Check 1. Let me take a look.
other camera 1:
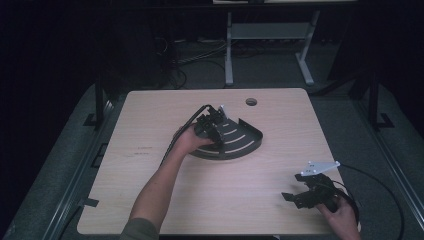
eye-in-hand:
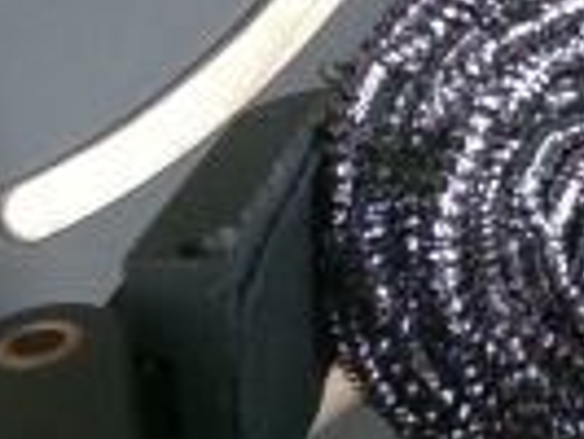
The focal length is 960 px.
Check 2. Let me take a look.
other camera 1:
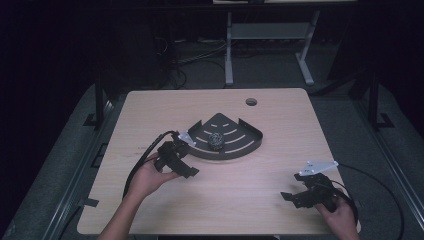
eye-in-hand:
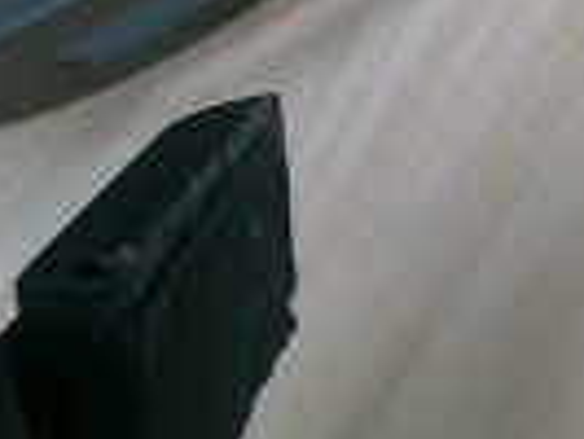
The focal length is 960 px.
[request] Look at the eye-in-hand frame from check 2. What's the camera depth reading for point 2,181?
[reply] approximately 195 mm
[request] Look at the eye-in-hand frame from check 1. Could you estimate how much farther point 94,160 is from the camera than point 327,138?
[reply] approximately 46 mm
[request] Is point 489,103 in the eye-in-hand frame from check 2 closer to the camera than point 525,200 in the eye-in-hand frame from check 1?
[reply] nope
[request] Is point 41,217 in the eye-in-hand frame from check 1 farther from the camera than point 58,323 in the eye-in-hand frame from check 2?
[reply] yep
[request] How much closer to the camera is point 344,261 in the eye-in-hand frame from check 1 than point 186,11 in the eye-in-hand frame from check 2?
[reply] 87 mm
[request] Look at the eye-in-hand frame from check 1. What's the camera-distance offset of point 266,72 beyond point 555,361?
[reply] approximately 49 mm
